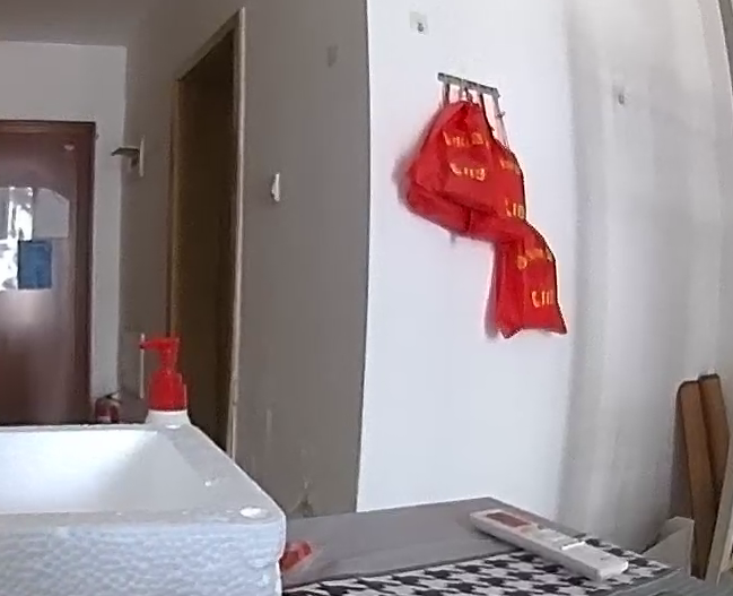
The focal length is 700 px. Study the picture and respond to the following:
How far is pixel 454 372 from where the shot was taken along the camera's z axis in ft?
5.792

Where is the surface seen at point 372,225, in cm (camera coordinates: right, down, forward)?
(1.7, -17.0, 163.9)

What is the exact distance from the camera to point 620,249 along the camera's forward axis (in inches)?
84.04

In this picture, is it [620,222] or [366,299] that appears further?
[620,222]

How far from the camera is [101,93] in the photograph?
381.7 cm

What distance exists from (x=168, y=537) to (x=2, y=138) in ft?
13.041

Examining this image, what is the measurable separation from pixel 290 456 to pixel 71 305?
7.585 ft

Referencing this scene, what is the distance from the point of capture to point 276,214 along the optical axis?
2.090 metres

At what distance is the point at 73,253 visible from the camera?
3.709m

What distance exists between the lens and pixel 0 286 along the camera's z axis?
3.482 m

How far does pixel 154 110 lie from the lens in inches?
129.99

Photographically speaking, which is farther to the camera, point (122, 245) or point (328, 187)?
point (122, 245)

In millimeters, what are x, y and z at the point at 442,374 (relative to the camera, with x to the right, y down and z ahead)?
(192, 187, 1744)

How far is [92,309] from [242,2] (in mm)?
2151

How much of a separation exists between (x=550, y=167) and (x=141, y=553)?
193.4 centimetres

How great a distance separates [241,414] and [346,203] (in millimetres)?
900

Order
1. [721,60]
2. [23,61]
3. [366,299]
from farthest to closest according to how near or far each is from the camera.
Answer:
1. [23,61]
2. [721,60]
3. [366,299]

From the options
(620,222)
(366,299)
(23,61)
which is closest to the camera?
(366,299)

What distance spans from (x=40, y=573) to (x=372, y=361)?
1.473 metres

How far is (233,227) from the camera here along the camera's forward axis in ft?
7.826

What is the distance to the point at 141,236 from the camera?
343.7 cm

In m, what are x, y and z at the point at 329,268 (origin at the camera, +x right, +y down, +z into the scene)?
(-0.094, -0.075, 1.795)

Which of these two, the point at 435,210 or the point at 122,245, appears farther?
the point at 122,245
